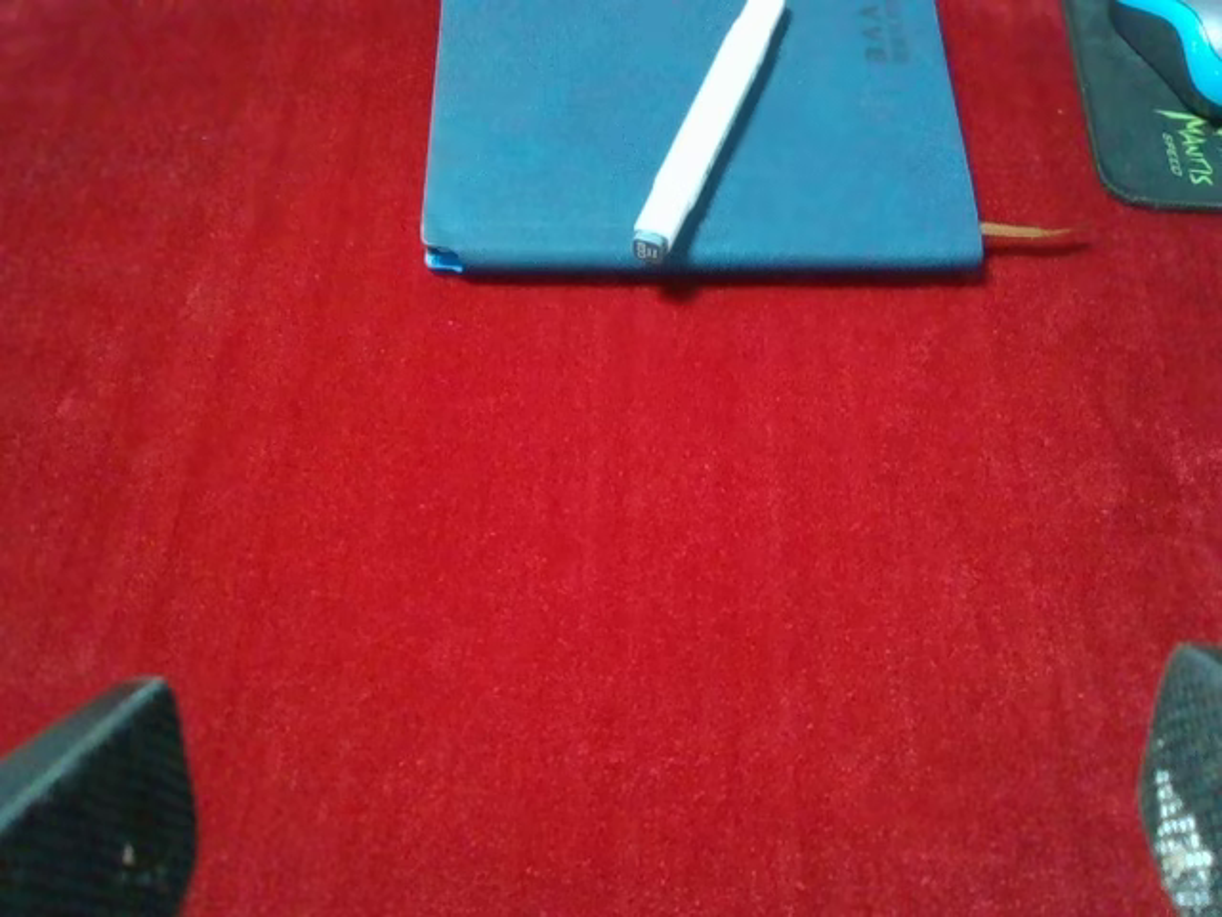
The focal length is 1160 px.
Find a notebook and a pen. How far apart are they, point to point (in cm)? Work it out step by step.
Notebook: at (554, 134), depth ~ 46.2 cm
Pen: at (709, 121), depth ~ 44.7 cm
Difference in the image plane ~ 6.0 cm
Depth difference = 46.2 - 44.7 = 1.5 cm
Straight-line distance = sqrt(difference in the image plane**2 + depth difference**2) = sqrt(6.0**2 + 1.5**2) = 6.2 cm
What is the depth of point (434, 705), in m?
0.36
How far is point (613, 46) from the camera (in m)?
0.49
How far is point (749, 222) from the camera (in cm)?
44.2
